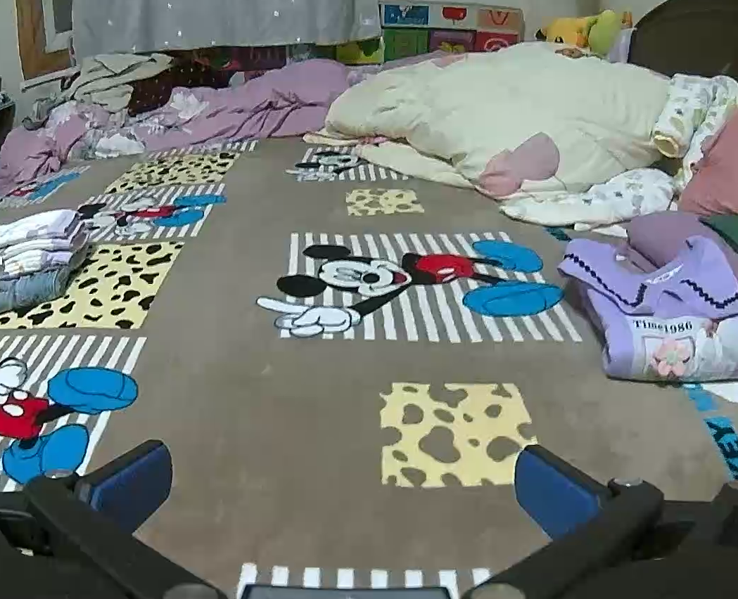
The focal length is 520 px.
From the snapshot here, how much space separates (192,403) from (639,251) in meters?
0.668

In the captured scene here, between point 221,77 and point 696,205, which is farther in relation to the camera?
point 221,77

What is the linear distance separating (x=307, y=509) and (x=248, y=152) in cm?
109.3

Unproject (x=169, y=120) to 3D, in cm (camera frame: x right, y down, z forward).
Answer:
(-58.1, -53.6, 141.1)

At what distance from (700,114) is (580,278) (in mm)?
668

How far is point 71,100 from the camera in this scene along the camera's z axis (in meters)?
1.438

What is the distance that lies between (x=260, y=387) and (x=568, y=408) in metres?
0.300

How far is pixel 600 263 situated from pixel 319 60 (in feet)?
4.521

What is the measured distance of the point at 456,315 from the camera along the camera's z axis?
61.7 cm

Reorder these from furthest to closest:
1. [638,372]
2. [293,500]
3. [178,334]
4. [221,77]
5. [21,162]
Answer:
[221,77] > [21,162] > [178,334] > [638,372] > [293,500]

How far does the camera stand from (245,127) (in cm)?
141.6

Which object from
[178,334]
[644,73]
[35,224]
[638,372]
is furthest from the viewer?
[644,73]

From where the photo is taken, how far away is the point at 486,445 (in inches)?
17.09

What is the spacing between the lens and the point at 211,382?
507 millimetres

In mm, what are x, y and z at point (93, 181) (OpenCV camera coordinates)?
(-698, -310, 1184)

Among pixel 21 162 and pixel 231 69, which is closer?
pixel 21 162

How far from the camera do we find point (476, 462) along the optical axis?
1.371 ft

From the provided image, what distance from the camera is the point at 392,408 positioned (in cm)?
47.9

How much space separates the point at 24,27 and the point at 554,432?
2.251 meters

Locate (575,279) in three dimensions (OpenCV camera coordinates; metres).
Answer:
(0.241, -0.025, 0.580)

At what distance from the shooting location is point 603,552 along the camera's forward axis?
0.065m

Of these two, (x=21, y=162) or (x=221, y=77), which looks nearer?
(x=21, y=162)

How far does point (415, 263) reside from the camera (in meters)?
0.727
